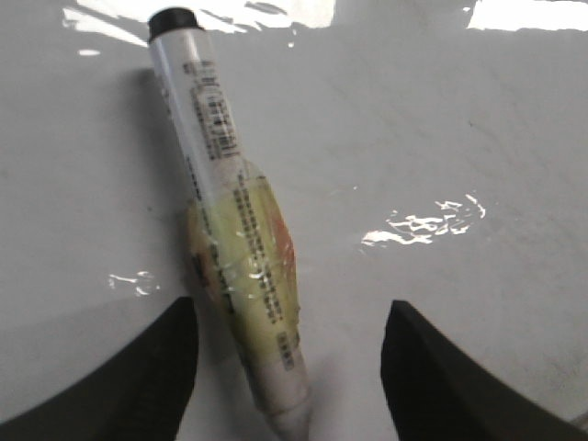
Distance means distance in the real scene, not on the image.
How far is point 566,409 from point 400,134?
0.460ft

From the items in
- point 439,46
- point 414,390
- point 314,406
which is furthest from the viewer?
point 439,46

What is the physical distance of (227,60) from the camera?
0.134m

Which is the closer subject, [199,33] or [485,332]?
[199,33]

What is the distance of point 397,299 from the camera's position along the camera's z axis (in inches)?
6.22

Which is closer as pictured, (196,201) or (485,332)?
(196,201)

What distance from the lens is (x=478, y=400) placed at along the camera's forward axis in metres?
0.072

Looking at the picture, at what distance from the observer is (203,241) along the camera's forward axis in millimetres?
112

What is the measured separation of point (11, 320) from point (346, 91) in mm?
116

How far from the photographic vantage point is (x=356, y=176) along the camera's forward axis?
0.153 metres

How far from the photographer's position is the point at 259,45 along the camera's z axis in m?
0.139

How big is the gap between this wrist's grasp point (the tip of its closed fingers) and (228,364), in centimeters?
2.7

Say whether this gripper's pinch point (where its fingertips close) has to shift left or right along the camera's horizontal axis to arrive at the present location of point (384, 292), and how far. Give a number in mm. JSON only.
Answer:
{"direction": "right", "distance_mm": 31}

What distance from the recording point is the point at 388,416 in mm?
154

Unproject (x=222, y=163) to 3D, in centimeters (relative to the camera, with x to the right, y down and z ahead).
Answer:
(-1.7, -0.9, 11.0)

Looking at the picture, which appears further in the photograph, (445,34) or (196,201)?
(445,34)

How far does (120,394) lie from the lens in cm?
7.1

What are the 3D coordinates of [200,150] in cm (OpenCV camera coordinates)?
(-2.3, -1.3, 11.0)

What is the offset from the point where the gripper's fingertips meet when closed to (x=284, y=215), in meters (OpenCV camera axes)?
(-0.003, -0.029, 0.024)

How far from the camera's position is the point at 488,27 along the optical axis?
18.3 centimetres

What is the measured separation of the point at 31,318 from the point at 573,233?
207 mm

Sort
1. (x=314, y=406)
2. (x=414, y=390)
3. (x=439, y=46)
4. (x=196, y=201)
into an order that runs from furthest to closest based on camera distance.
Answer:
(x=439, y=46) → (x=314, y=406) → (x=196, y=201) → (x=414, y=390)

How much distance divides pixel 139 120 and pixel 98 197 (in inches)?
0.91

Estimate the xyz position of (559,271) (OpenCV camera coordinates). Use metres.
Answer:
(0.114, 0.030, 0.196)

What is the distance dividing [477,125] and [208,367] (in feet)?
0.434

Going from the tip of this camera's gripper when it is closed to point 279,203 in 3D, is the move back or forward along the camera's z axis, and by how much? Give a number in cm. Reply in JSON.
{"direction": "forward", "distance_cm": 2.3}

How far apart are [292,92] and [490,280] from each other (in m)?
0.107
